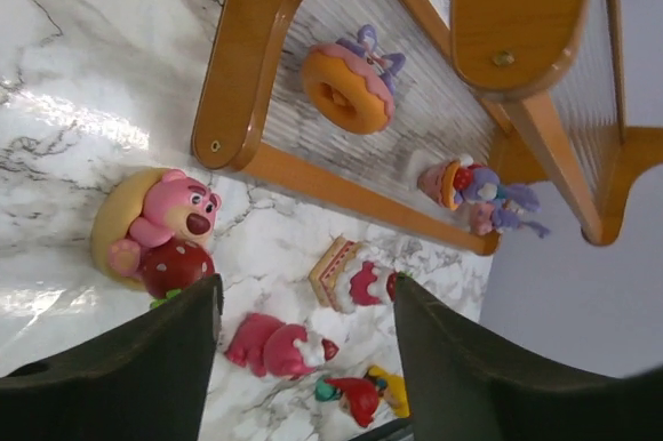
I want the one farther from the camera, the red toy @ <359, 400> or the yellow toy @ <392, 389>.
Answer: The yellow toy.
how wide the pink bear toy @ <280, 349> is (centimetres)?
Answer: 3.3 cm.
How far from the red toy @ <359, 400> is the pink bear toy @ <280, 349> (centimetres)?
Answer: 12.8 cm.
